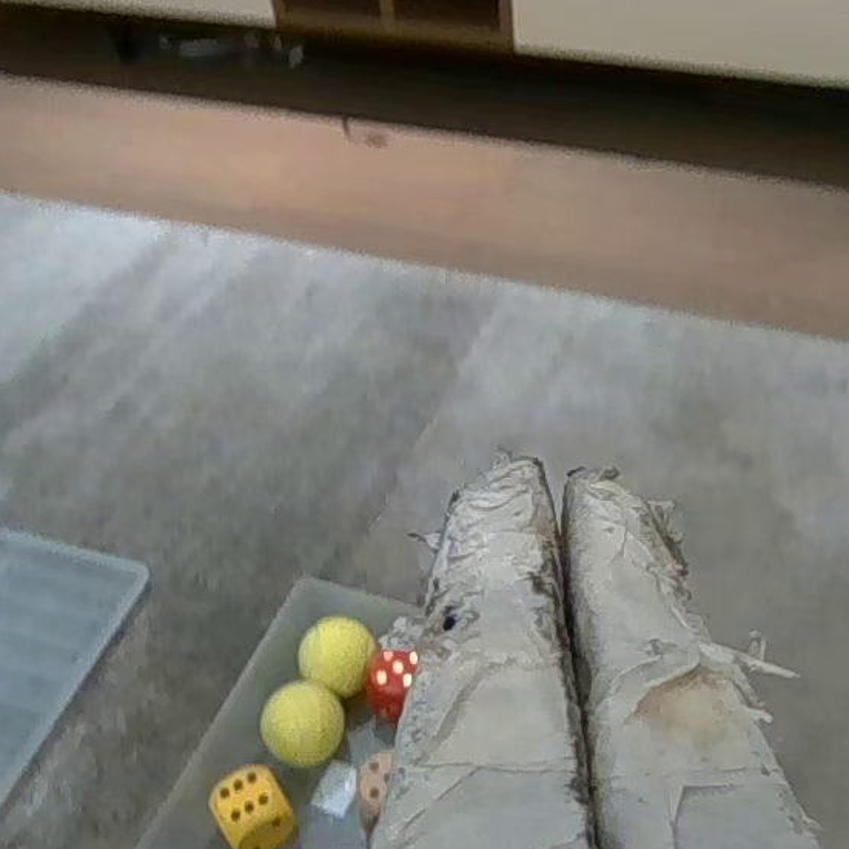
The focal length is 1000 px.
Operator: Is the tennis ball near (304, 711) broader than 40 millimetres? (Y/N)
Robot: Y
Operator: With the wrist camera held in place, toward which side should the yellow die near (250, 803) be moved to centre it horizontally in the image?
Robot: right
